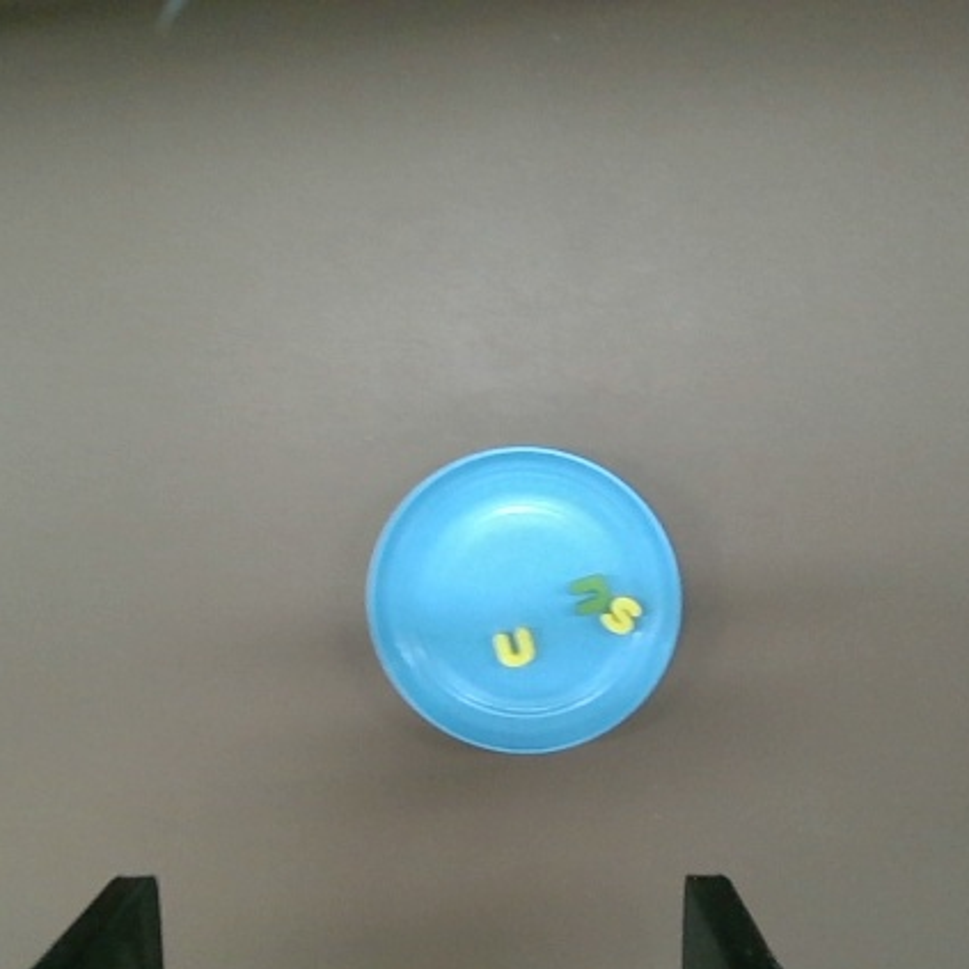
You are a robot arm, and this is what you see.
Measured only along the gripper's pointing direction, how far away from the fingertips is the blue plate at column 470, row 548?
420 mm

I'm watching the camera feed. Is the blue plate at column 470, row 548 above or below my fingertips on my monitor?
above

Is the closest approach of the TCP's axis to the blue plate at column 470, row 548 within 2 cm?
no

